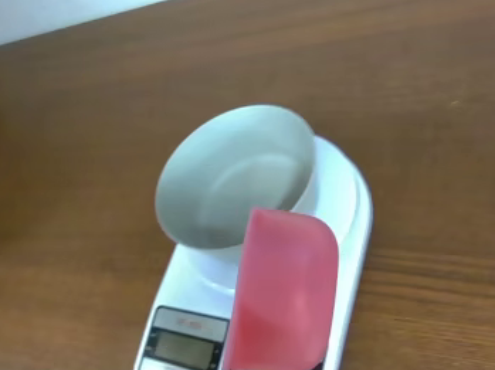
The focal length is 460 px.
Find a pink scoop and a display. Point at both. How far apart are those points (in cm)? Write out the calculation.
Pink scoop: at (290, 253), depth ~ 11.0 cm
Display: at (180, 349), depth ~ 34.4 cm
Gap in the image plane ~ 9.5 cm
Depth gap = 34.4 - 11.0 = 23.4 cm
Total distance = sqrt(gap in the image plane**2 + depth gap**2) = sqrt(9.5**2 + 23.4**2) = 25.3 cm
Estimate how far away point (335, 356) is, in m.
0.294
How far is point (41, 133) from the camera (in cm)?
62.3
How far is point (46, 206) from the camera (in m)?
0.535
